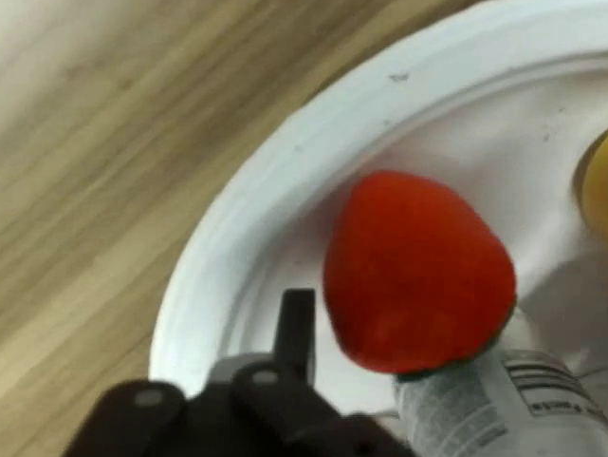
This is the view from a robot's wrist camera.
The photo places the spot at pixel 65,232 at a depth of 177 mm.
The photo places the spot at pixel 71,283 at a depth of 184 mm.
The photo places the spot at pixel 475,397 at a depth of 142 mm.
